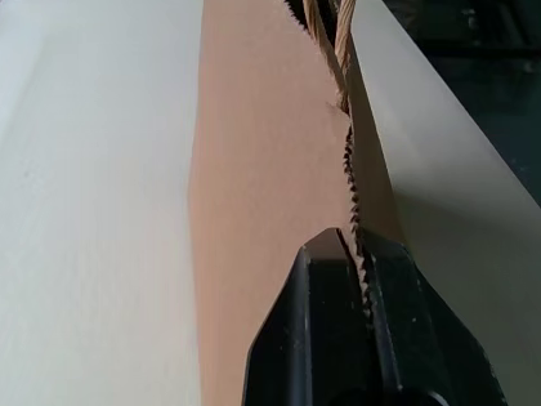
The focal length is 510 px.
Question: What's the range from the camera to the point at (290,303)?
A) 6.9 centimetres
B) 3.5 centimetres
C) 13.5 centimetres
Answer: A) 6.9 centimetres

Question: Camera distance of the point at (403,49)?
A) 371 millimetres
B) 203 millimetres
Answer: A) 371 millimetres

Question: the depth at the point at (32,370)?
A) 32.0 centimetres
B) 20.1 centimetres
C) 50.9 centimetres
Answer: B) 20.1 centimetres

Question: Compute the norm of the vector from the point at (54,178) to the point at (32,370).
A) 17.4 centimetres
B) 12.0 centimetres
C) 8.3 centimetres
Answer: B) 12.0 centimetres

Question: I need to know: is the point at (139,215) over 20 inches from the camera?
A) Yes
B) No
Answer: B) No

